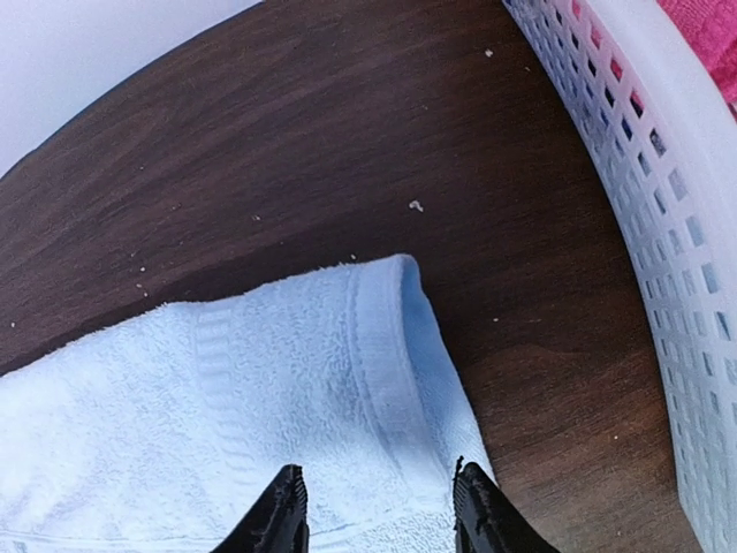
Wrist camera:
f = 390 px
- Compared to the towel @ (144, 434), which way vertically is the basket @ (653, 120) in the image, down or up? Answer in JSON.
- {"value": "up"}
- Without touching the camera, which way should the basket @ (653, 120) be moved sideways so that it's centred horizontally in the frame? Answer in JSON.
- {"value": "left"}
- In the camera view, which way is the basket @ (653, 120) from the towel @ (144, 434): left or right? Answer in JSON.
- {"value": "right"}
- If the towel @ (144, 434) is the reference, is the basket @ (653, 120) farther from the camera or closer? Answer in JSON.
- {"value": "closer"}
